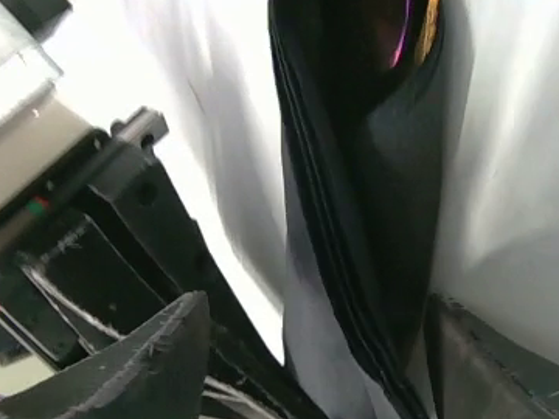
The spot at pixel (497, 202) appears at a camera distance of twelve centimetres.
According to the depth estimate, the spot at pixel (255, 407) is twenty-two centimetres from the camera.
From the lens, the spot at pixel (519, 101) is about eleven centimetres away.
